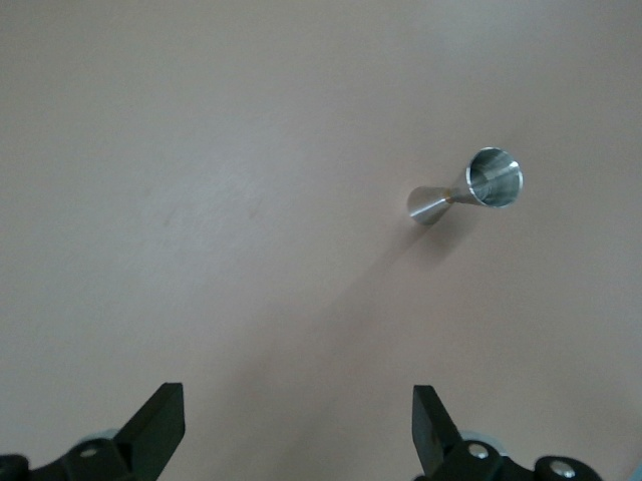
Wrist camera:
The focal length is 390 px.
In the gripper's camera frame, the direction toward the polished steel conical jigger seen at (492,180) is up.
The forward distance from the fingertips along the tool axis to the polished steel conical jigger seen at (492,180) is 17.2 centimetres.
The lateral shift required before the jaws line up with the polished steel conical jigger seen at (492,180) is 15.1 centimetres to the right.
